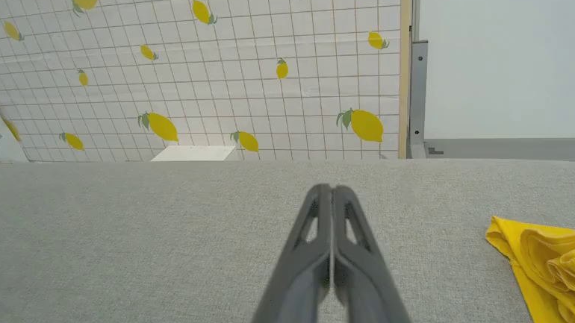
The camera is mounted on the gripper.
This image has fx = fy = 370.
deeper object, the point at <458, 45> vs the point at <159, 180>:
The point at <458, 45>
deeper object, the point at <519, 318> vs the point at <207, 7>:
The point at <207, 7>
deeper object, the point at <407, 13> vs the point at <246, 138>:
The point at <246, 138>
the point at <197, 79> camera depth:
39.4 inches
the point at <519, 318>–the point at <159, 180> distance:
15.9 inches
